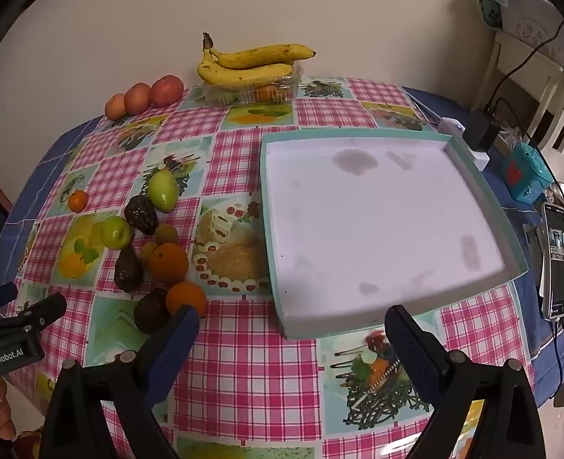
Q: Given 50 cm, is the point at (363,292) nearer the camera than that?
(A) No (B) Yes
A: B
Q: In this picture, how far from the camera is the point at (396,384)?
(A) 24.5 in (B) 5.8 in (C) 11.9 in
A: B
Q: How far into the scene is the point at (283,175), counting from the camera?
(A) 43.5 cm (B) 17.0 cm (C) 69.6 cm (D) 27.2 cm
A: D
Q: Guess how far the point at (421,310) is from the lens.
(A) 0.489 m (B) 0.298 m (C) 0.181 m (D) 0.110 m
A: C
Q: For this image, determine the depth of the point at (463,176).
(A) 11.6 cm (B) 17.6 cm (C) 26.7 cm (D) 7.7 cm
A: C
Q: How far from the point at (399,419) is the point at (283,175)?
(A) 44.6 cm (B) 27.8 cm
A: B
